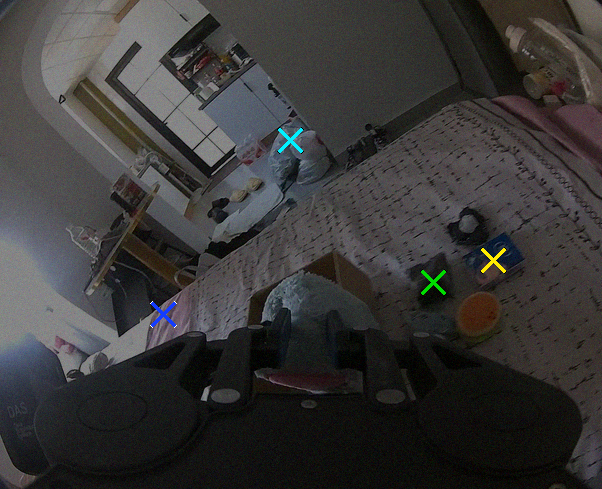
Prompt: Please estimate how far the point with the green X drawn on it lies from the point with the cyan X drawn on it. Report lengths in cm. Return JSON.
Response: {"value_cm": 153.5}

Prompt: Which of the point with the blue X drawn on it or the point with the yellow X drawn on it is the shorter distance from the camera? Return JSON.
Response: {"value": "point with the yellow X drawn on it"}

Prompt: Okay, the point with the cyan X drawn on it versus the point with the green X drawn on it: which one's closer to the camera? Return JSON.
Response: {"value": "point with the green X drawn on it"}

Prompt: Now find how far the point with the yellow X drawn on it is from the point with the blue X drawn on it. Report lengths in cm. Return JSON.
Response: {"value_cm": 89.9}

